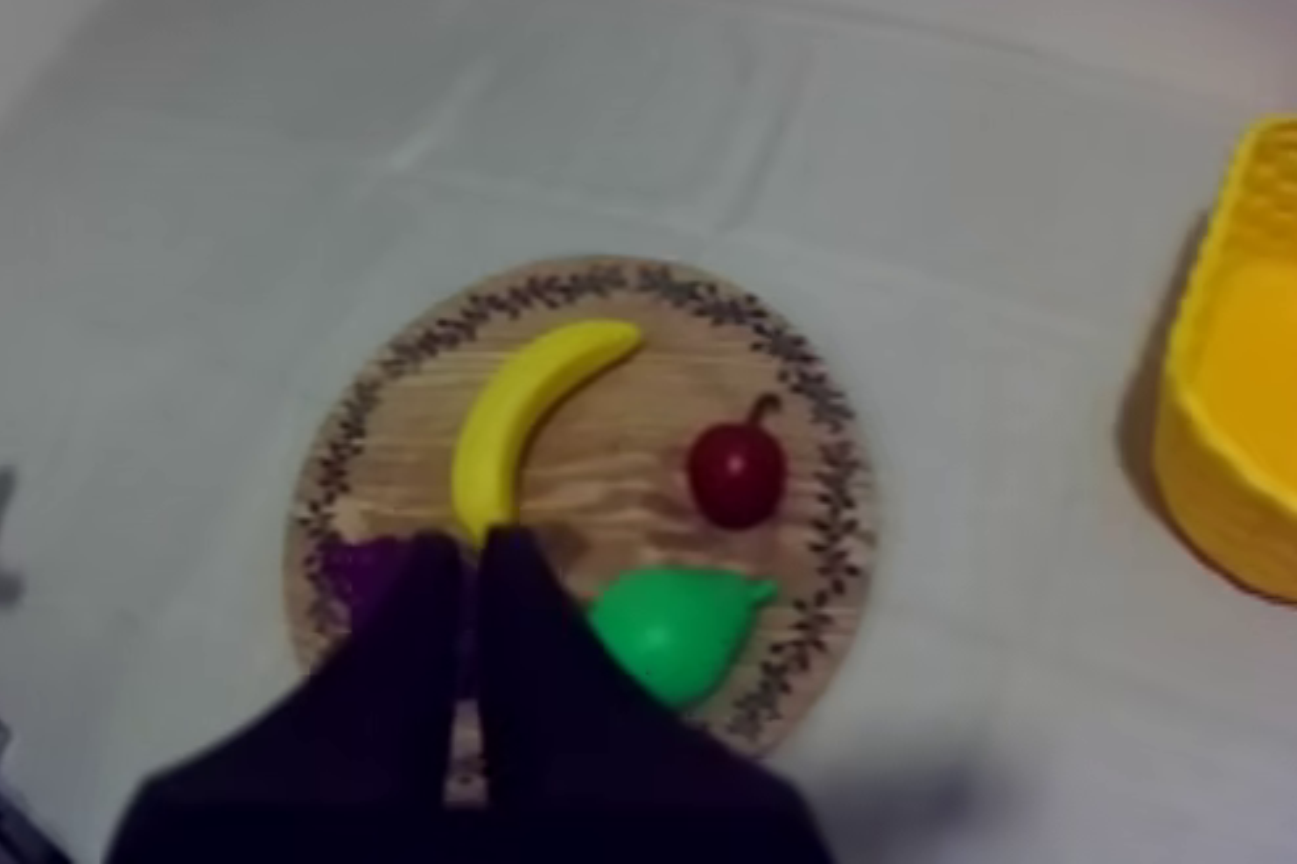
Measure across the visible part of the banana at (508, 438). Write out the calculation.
Physical size: about 12.2 cm
Opposite edges: (455, 512), (593, 321)
Apparent size = sqrt((593 - 455)^2 + (512 - 321)^2) = 236 px
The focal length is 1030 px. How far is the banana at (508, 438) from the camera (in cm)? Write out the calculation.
Depth = focal length * physical size / apparent size = 1030 * 12.2 / 236 = 53.2 cm
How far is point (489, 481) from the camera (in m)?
0.503
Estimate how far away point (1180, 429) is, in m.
0.353
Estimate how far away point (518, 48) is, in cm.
69.9
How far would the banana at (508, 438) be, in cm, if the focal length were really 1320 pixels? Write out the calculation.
Depth = focal length * physical size / apparent size = 1320 * 12.2 / 236 = 68.2 cm
